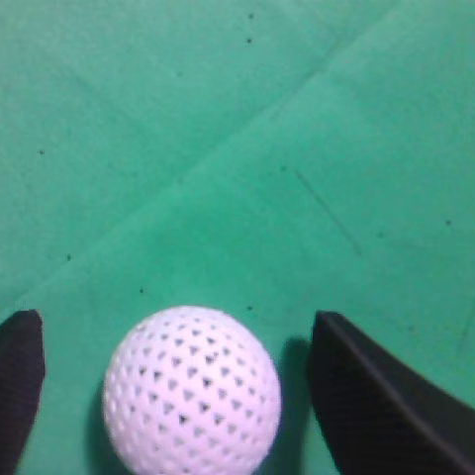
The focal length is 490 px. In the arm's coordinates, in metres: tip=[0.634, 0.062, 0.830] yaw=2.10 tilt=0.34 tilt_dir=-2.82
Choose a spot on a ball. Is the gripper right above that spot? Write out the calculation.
Ball: at (190, 388)
Spot straight below the gripper: (180, 348)
Error right in the picture: about 0.000 m
Error up in the picture: about 0.000 m
Picture right, in the arm's axes = (cos(yaw), sin(yaw)) = (cos(2.10), sin(2.10)) = (-0.505, 0.863)
Picture up, in the arm's axes = (-sin(yaw), cos(yaw)) = (-0.863, -0.505)
Move = error right * picture right + error up * picture up = 0.000 * (-0.505, 0.863) + 0.000 * (-0.863, -0.505) = (0.000, 0.000) m
Goal = tip + move = (0.634, 0.062) + (0.000, 0.000) = (0.634, 0.062) m
Distance to move = sqrt(0.000^2 + 0.000^2) = 0.000 m
Lined up (within 0.02 m)? 0.000 < 0.02, so yes
